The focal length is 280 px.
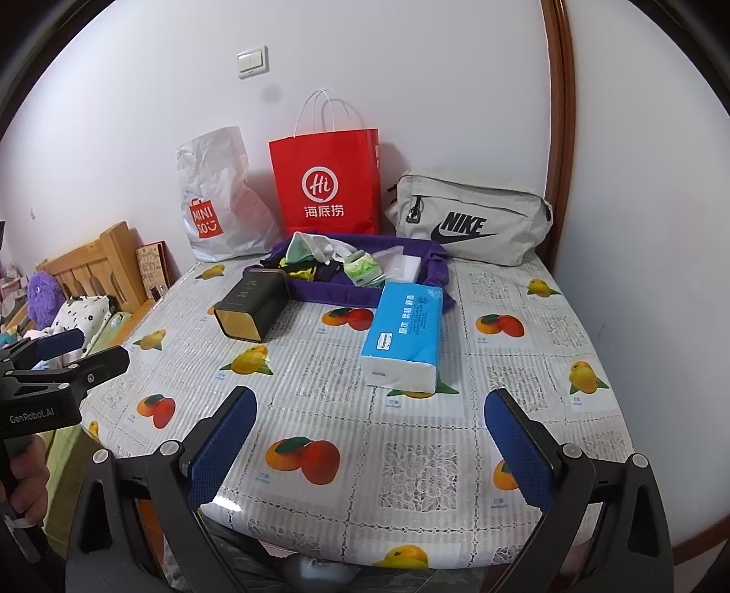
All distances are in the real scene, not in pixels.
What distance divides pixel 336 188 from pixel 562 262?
635 mm

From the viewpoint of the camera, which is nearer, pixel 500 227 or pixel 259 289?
pixel 259 289

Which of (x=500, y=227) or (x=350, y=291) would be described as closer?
(x=350, y=291)

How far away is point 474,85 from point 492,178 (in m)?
0.266

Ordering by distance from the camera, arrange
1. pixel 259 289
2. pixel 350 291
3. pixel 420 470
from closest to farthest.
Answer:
pixel 420 470 → pixel 259 289 → pixel 350 291

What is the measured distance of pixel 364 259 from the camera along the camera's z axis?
0.519 meters

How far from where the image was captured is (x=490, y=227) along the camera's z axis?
0.536 meters

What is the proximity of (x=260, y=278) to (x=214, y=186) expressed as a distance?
282 mm

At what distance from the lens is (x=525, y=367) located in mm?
350

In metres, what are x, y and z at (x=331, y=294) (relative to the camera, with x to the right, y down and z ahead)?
(-0.066, -0.026, 0.472)

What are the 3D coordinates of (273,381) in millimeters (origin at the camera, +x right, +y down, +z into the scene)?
(-131, 96, 355)

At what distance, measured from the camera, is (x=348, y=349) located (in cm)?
40.3

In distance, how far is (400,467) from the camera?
0.256m

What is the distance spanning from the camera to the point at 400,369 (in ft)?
1.034

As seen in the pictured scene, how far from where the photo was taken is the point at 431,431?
0.945ft

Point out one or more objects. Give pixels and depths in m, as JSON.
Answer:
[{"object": "blue pack", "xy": [405, 332], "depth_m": 0.333}]

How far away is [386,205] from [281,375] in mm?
520

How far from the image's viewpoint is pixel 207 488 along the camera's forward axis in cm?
6.3
